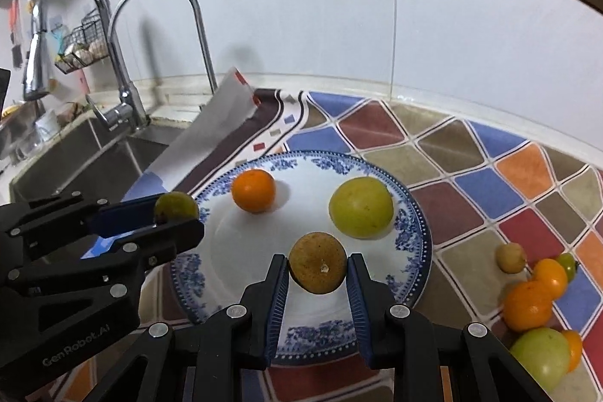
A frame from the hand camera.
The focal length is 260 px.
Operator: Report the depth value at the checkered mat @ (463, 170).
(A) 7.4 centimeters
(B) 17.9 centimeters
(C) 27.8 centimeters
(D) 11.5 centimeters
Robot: C
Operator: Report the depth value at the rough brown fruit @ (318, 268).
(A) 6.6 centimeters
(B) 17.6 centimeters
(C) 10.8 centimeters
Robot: C
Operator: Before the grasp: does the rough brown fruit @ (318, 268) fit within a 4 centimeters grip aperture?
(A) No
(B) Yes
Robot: B
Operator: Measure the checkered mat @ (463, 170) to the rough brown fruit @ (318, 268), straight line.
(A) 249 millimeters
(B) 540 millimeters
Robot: A
